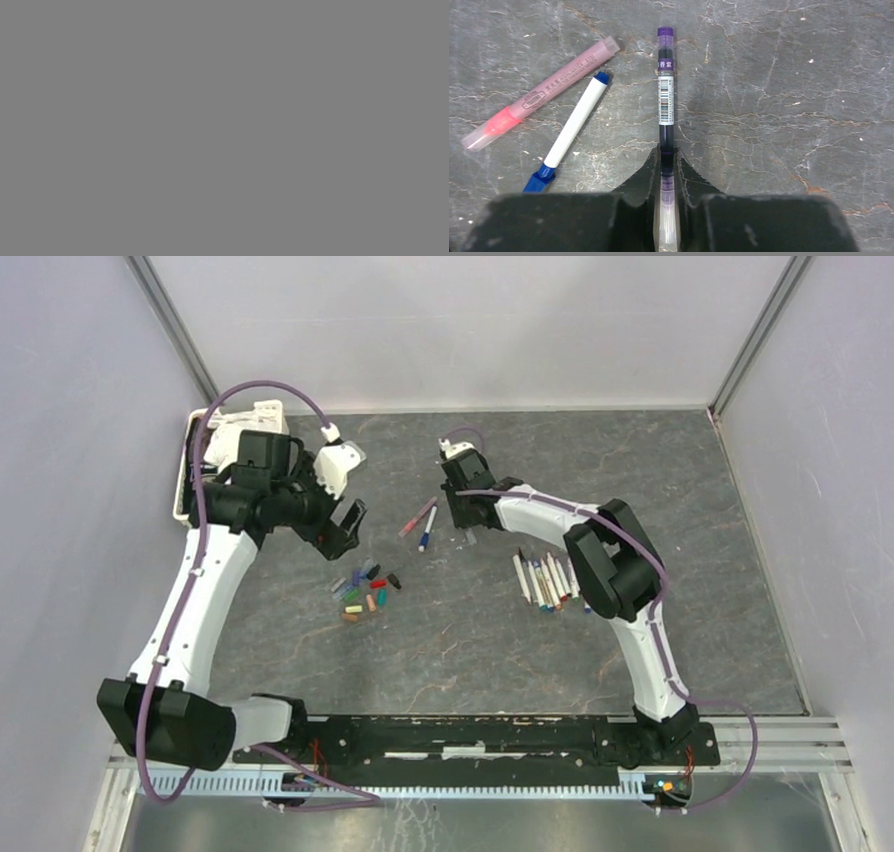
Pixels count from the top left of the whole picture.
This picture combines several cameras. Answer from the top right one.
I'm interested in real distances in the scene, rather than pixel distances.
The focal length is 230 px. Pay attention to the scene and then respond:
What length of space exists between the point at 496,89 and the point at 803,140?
0.208 m

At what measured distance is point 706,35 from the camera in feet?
0.461

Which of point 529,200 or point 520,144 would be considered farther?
point 520,144

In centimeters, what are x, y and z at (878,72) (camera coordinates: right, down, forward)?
(13.1, -3.4, 14.2)

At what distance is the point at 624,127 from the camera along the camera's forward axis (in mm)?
153

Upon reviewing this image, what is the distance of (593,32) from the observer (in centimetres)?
14.2

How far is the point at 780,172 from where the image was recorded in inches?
6.10

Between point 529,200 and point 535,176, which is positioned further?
point 535,176

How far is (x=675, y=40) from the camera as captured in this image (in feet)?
0.464

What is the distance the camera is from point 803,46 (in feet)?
0.459

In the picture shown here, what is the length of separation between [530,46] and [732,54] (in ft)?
0.424

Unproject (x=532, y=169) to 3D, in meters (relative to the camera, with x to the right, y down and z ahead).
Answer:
(-0.098, 0.031, 0.160)

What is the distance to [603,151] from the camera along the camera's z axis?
156mm

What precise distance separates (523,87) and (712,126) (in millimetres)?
129

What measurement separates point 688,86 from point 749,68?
0.131ft

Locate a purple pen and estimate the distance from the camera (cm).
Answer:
(667, 89), 13.8 cm

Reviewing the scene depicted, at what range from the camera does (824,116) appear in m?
0.147

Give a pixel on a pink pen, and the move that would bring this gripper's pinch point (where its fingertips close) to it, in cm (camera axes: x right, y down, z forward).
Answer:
[541,94], offset (-7.8, -3.7, -1.0)
